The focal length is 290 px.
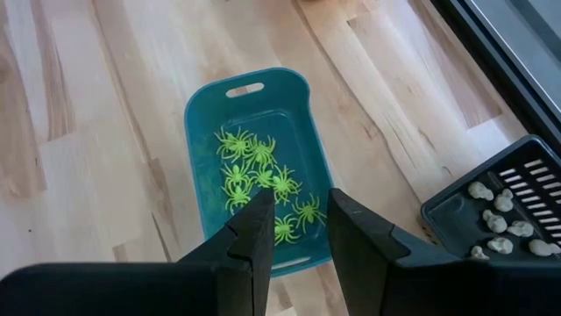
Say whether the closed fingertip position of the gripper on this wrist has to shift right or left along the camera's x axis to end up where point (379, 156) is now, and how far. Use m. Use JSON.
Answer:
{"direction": "right", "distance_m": 0.085}

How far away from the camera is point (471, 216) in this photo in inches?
9.88

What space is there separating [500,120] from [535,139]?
0.225 feet

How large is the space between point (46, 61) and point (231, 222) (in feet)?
1.194

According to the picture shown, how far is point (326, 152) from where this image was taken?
0.904ft

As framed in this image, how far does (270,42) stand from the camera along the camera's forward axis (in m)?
0.310

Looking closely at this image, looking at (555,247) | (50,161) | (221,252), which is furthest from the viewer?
(50,161)

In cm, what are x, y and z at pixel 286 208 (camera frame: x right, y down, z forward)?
(0.7, 4.7, 25.5)

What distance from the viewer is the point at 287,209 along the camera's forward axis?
0.255 metres

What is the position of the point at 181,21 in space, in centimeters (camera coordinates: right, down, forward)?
(-11.0, -15.2, 32.2)

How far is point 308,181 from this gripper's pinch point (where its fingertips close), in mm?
153

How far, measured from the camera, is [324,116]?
28.5 cm

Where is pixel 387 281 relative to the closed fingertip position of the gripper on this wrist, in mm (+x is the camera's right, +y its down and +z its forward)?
(13, 8, -48)

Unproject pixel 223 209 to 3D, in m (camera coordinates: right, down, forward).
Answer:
(-0.049, 0.048, 0.255)

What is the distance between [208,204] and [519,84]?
304 mm

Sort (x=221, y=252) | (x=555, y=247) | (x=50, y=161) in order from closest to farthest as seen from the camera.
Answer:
(x=221, y=252)
(x=555, y=247)
(x=50, y=161)

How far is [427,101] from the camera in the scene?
0.935ft

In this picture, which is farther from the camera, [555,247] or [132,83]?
[132,83]

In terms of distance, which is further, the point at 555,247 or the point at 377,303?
the point at 555,247

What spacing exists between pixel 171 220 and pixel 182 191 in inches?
1.11

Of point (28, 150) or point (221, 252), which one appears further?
point (28, 150)

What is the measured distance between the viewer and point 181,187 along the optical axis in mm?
271

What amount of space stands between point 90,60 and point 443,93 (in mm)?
379

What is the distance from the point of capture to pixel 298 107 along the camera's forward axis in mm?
261

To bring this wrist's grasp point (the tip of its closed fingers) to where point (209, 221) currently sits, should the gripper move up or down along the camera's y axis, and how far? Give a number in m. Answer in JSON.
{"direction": "down", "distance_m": 0.031}

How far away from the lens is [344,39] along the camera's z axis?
0.308 meters

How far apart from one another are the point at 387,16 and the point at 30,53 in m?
0.402
